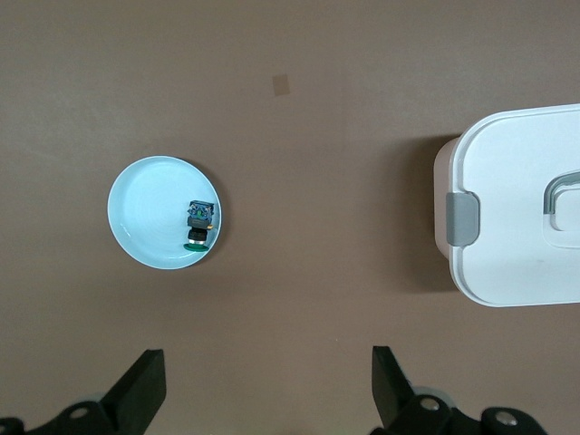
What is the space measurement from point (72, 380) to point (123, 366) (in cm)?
10.4

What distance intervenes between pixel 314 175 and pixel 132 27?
1.165 feet

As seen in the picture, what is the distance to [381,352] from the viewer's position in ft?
0.46

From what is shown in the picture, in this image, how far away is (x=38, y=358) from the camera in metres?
0.64

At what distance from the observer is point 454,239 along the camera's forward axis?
0.42m

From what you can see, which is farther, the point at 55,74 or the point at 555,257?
the point at 55,74

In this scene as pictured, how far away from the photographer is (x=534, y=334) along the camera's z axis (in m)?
0.60

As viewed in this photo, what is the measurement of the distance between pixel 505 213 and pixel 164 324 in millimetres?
555

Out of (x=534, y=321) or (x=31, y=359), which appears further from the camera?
(x=31, y=359)

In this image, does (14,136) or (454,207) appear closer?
(454,207)

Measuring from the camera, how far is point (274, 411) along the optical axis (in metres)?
0.65

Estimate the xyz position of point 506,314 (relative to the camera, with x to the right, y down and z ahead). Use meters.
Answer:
(0.364, 0.160, 0.595)

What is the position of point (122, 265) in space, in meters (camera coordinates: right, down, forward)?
(-0.292, 0.077, 0.601)

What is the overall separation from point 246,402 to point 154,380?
573 mm

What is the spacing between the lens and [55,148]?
22.29 inches

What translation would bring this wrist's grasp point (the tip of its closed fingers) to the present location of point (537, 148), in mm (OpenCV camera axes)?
(288, -145, 231)

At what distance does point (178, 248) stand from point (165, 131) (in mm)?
191

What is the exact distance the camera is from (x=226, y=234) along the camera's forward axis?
0.58 m

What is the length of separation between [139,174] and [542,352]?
29.43 inches

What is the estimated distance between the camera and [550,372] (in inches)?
24.07

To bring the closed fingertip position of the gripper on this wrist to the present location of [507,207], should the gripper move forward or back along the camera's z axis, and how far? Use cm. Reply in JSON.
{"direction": "forward", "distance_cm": 24.4}

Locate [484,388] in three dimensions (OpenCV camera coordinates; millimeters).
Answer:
(342, 298, 621)

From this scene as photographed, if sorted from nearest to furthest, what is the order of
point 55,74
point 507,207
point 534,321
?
point 507,207, point 55,74, point 534,321

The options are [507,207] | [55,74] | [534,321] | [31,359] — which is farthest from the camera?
[31,359]

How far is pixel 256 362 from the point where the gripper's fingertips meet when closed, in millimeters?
503

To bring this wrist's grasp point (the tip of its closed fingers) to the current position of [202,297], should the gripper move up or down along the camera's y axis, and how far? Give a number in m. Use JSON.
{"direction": "down", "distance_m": 0.070}

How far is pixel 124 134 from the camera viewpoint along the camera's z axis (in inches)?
21.98
